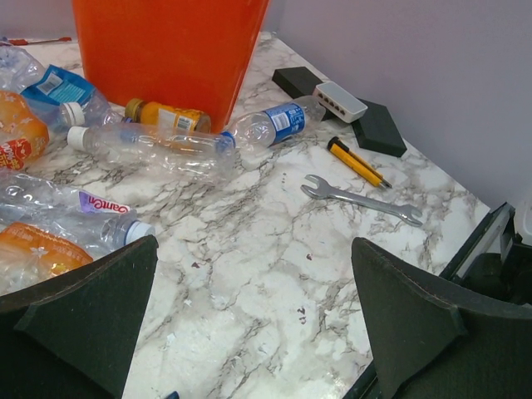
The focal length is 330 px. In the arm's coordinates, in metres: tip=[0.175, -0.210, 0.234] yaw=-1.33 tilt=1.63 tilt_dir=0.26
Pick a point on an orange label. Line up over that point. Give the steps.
Orange label: at (58, 255)
Where the gripper would land: (190, 380)
Gap right in the image ~ -0.141 m
Gap up in the image ~ 0.084 m
Image right, in the arm's axes = (cos(yaw), sin(yaw)) = (cos(-1.33), sin(-1.33)) = (0.238, -0.971)
Image up, in the arm's axes = (-sin(yaw), cos(yaw)) = (0.971, 0.238)
Move = gap right * image right + gap up * image up = -0.141 * (0.238, -0.971) + 0.084 * (0.971, 0.238) = (0.048, 0.157) m
Goal = tip + move = (0.175, -0.210) + (0.048, 0.157) = (0.223, -0.053) m
Distance to move = sqrt(0.048**2 + 0.157**2) = 0.164 m
Lined up to begin with (within 0.02 m)? 0.164 >= 0.02, so no
